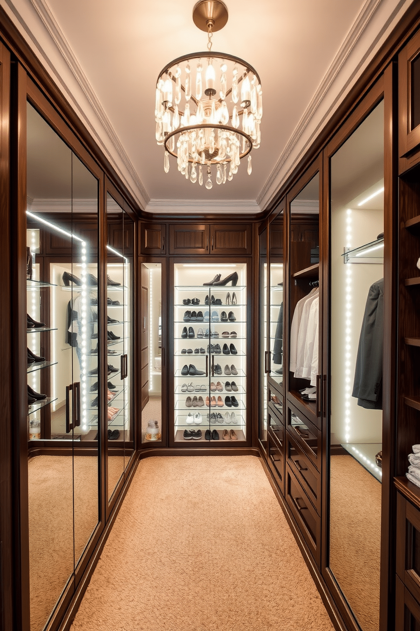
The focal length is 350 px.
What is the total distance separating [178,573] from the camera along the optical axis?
2.15m

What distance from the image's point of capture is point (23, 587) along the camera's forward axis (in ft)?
4.27

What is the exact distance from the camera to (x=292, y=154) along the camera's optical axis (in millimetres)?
2568

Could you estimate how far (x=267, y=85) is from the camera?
1.88 meters

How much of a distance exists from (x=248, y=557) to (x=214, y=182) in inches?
122

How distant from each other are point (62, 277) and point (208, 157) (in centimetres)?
91

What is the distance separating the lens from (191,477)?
11.1 ft

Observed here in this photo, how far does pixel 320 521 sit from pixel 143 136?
2.72 m

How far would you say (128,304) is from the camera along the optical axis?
11.0 ft

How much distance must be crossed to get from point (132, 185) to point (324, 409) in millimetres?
2505

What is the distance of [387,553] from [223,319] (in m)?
2.97

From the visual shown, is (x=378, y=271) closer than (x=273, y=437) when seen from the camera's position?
Yes

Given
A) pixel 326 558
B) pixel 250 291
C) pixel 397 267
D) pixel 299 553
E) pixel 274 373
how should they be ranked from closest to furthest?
1. pixel 397 267
2. pixel 326 558
3. pixel 299 553
4. pixel 274 373
5. pixel 250 291

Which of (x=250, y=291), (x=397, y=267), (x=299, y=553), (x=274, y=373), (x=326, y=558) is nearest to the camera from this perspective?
(x=397, y=267)

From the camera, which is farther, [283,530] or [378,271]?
[283,530]

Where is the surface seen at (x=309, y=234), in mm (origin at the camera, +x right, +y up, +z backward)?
(656, 533, -2299)

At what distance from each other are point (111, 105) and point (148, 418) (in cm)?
306

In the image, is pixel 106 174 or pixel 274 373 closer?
pixel 106 174

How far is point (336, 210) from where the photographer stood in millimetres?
1879

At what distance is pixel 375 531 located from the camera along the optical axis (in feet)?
4.73

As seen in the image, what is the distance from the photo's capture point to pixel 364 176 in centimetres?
159

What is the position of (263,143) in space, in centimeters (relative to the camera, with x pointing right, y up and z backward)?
(39, 125, -253)

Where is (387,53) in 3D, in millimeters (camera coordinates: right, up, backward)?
(678, 1002, -1330)
